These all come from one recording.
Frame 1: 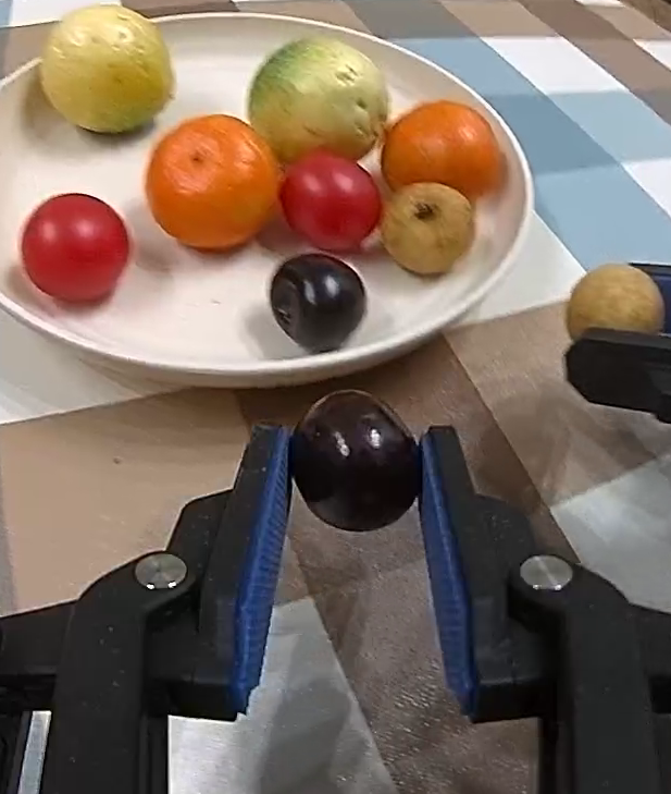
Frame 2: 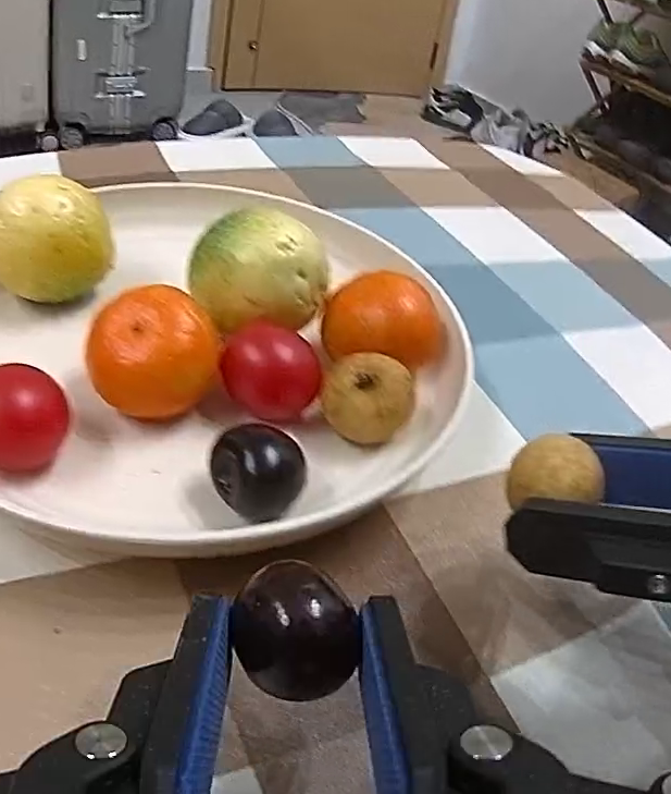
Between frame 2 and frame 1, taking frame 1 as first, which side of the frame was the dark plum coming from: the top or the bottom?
the top
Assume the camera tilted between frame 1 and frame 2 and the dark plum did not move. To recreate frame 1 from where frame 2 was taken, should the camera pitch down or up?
down
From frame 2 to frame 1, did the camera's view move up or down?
down
